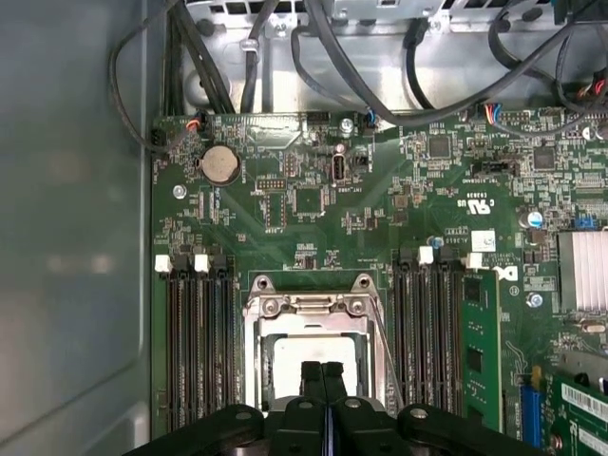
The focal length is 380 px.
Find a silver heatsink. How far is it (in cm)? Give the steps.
Location: (583, 249)
Edge pixels: (583, 232), (583, 311)
Span in the image = 311 - 232 = 79 px
Actual span ≈ 4.1 cm
Depth = focal length × actual span / span in the image = 380 × 4.1 / 79 = 19.7 cm
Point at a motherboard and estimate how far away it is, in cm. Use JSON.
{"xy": [427, 258], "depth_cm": 18.9}
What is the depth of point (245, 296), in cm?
20.7
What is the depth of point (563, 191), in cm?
20.7
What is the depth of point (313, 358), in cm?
19.7
